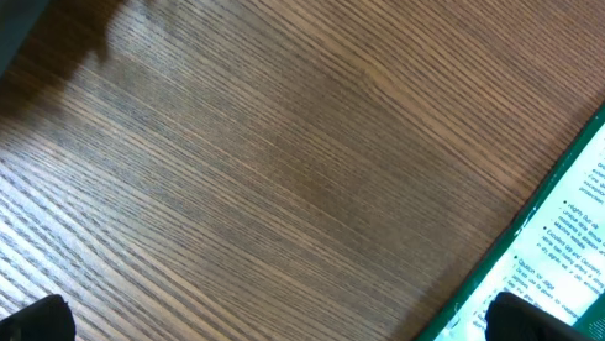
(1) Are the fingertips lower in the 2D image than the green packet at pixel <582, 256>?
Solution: Yes.
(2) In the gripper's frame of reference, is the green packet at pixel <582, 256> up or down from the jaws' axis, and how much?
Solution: The gripper should go 41 mm down.
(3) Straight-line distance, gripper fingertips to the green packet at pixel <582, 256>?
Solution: My estimate: 163 mm.
